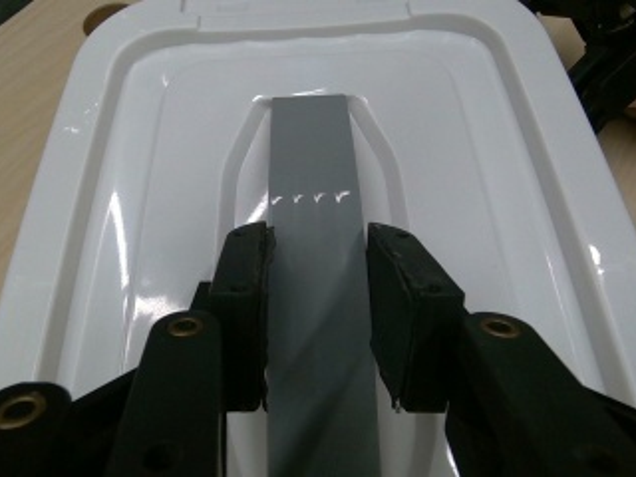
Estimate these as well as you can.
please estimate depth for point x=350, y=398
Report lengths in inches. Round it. 4 in
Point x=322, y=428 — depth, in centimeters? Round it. 9 cm
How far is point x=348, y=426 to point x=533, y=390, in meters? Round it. 0.04 m
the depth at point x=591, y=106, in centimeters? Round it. 27 cm
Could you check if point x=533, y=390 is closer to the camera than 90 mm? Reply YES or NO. YES
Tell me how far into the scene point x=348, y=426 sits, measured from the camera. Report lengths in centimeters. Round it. 9 cm
